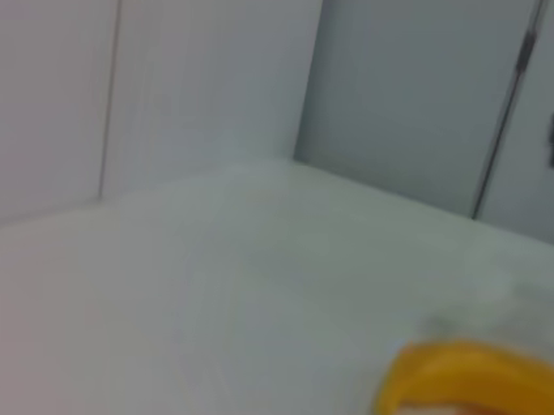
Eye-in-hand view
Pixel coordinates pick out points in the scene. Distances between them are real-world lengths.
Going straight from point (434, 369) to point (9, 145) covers 328 millimetres.
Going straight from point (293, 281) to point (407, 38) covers 374 millimetres.
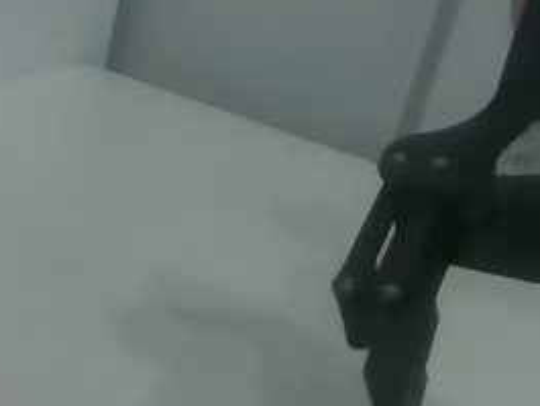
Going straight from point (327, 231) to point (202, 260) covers 110 millimetres.
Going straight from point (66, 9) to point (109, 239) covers 285 millimetres.
